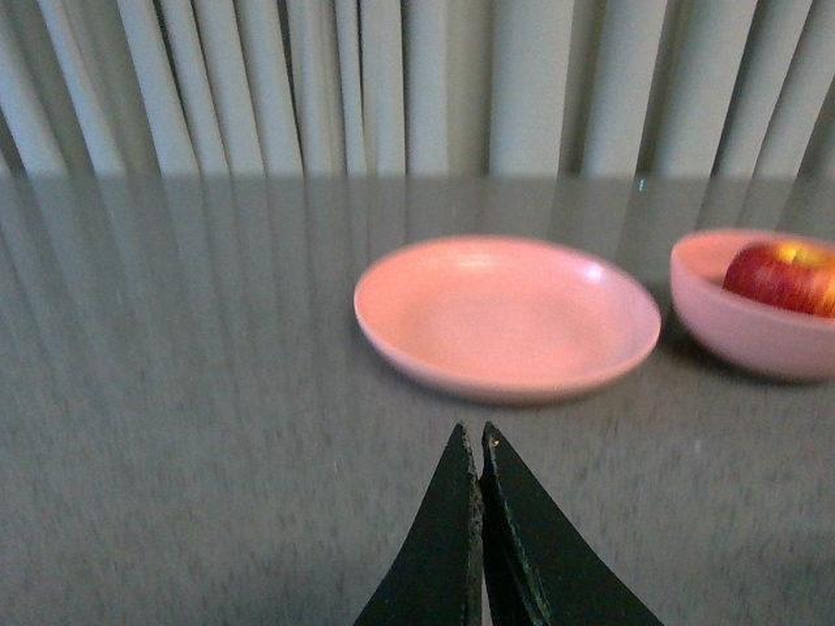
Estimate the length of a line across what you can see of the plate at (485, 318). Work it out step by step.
Actual size ~ 18.4 cm
Edge pixels: (355, 310), (659, 329)
Apparent size = sqrt((659 - 355)**2 + (329 - 310)**2) = 305 px
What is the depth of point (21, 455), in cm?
25.5
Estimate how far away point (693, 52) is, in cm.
64.2
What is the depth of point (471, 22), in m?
0.64
